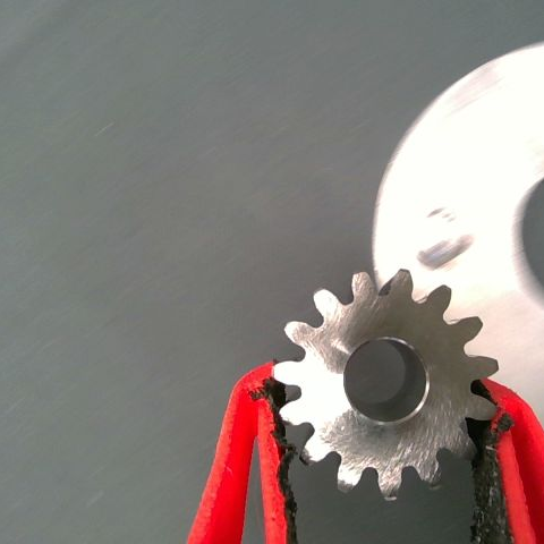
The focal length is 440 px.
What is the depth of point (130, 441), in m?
0.140
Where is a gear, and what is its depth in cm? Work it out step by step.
Pixel: (388, 447)
Edges: (351, 303), (433, 484)
Size in pixels = √((433 - 351)² + (484 - 303)²) = 199 px
Actual size ≈ 3.4 cm
Distance = focal length · actual size / size in pixels = 440 · 3.4 / 199 = 7.5 cm
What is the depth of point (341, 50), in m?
0.153
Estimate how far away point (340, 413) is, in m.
0.078
